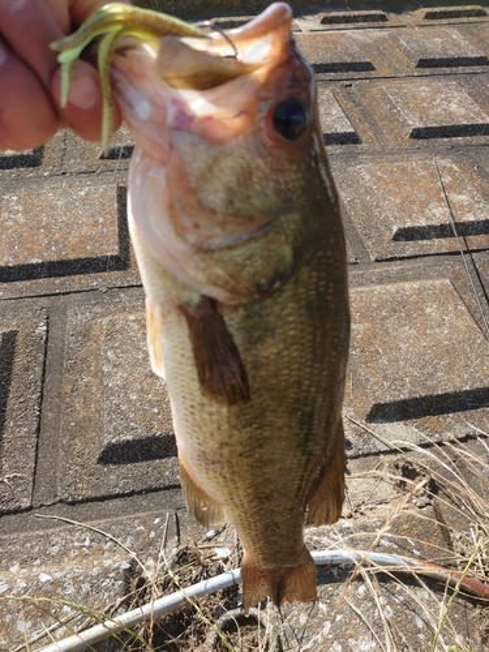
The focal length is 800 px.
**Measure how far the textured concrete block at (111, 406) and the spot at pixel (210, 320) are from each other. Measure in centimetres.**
~55.3 centimetres.

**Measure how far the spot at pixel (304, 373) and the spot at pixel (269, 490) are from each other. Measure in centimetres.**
~14.2 centimetres.

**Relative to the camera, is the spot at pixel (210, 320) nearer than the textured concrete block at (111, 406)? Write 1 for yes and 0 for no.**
1

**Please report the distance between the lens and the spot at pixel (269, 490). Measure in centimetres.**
~81.5 centimetres.

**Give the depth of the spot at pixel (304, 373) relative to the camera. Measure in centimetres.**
~75.0 centimetres.

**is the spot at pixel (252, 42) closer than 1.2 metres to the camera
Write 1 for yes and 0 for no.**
1

